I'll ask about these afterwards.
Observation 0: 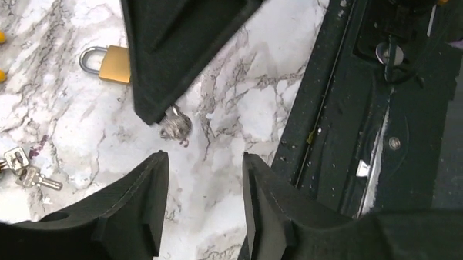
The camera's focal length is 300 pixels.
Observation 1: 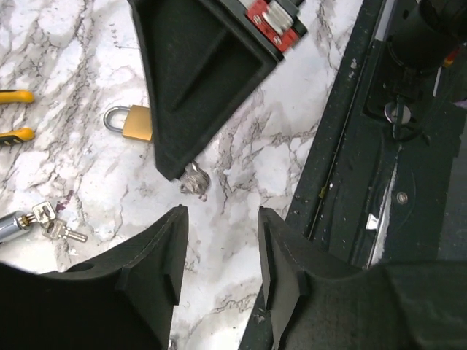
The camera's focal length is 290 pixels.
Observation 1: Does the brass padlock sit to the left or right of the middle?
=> left
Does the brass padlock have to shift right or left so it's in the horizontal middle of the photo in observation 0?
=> right
